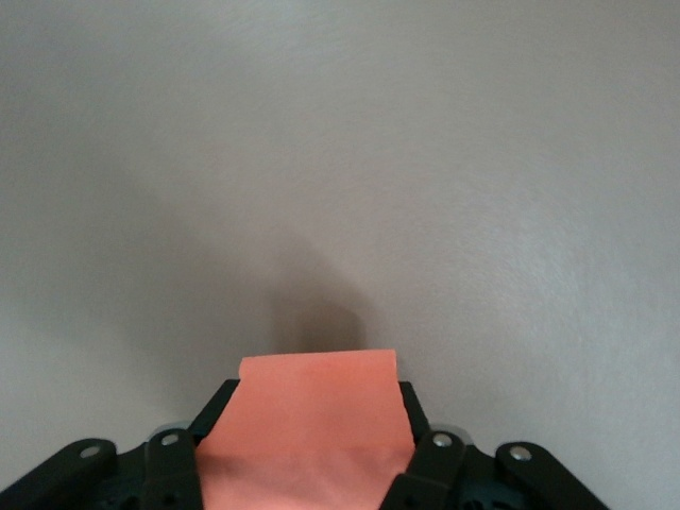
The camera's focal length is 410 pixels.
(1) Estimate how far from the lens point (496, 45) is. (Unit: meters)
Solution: 0.160 m
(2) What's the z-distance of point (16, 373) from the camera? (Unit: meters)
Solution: 0.189 m
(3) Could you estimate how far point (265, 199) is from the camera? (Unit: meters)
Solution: 0.172 m
